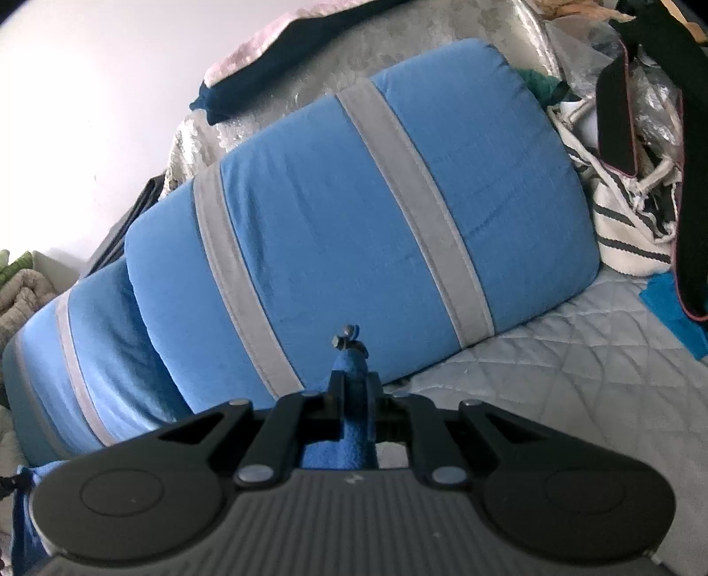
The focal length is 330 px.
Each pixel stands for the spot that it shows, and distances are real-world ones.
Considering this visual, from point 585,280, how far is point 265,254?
34.6 cm

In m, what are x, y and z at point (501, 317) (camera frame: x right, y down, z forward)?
(0.150, 0.016, 0.313)

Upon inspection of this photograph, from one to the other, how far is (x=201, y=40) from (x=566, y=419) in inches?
33.03

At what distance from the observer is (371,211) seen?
30.4 cm

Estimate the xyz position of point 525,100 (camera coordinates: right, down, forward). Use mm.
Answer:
(183, -212, 269)

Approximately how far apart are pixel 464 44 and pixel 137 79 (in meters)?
0.673

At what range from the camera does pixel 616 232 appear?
26.4cm

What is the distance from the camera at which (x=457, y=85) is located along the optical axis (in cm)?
27.9

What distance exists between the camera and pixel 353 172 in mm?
303

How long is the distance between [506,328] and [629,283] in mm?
154

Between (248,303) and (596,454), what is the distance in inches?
12.97

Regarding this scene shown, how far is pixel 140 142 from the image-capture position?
1.839 ft

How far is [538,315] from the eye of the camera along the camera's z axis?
0.317m

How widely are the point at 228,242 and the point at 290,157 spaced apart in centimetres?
11.1

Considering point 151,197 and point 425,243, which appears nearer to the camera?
point 425,243

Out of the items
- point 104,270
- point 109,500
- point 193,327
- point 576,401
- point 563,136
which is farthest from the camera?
point 104,270

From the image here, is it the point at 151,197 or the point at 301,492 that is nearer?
the point at 301,492

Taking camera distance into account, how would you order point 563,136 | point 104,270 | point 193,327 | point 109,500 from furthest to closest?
point 104,270
point 193,327
point 563,136
point 109,500

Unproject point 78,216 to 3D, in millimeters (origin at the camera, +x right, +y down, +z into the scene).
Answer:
(-713, -221, 619)

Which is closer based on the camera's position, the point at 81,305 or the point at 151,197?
the point at 81,305

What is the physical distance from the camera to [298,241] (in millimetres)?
319

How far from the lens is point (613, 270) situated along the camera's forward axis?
286 mm

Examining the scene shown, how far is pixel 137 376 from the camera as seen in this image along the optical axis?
38.5 cm
